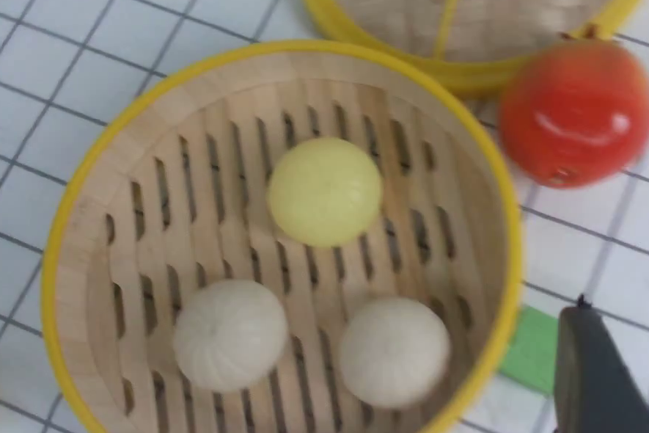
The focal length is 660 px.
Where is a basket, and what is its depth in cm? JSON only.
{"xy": [163, 228], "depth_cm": 35.5}
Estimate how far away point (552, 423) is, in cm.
34.2
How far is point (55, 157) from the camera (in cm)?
39.9
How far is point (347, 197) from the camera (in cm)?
32.1
